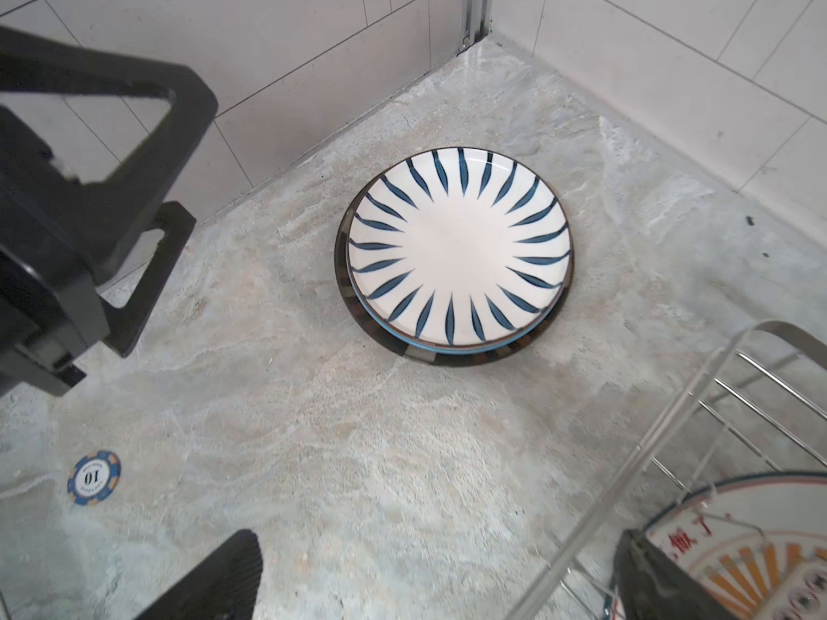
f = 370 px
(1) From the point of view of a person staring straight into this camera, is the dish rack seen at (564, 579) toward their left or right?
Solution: Left
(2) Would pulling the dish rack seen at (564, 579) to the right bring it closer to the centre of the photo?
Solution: No
